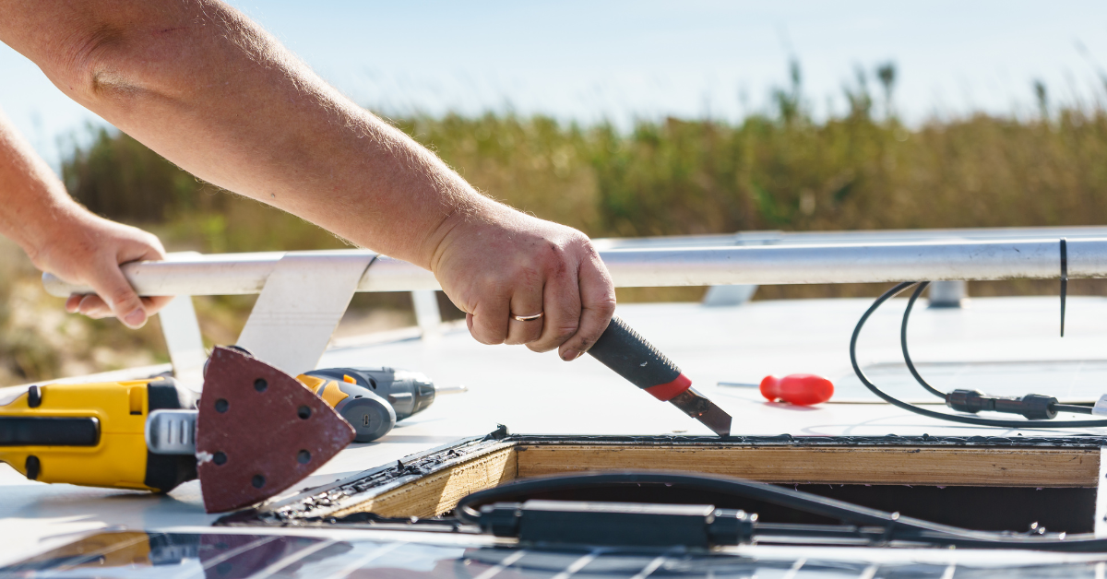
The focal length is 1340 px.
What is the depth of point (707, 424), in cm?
92.9
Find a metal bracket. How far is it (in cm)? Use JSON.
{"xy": [303, 307], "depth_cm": 117.3}
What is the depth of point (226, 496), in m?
0.75
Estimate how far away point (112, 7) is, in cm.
79.6
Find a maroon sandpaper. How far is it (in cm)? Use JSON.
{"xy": [259, 431], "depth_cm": 75.0}
